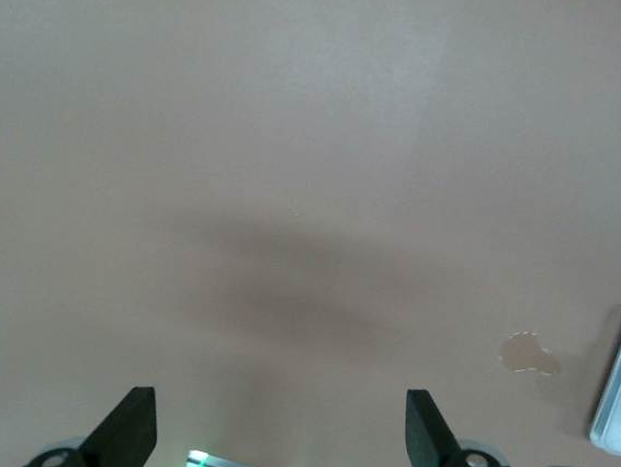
### How far apart are the spot at pixel (506, 187) and the spot at pixel (342, 446) in real space, point to point?
43.3 cm.

### Work out how far the spot at pixel (194, 131) is from the camera's viewpoint.
54.4 cm.

### Order the spot at pixel (589, 45) and the spot at pixel (204, 379) by distance to the camera: which is closest?
The spot at pixel (589, 45).

